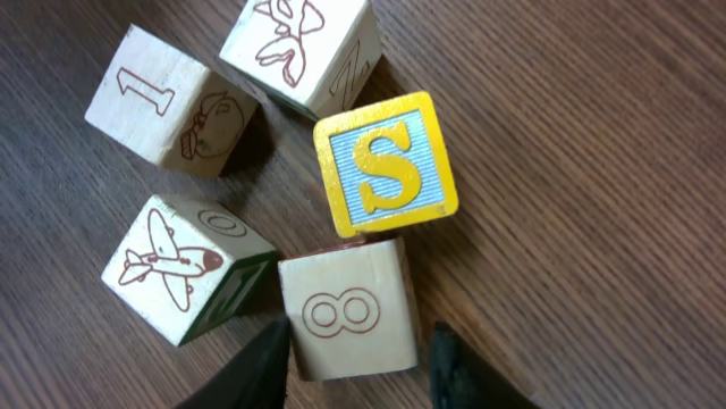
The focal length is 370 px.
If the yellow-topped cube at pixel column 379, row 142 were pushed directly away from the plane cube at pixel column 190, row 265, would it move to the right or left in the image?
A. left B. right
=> B.
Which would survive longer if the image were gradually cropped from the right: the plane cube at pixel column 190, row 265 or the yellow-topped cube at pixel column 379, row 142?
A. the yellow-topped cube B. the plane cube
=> B.
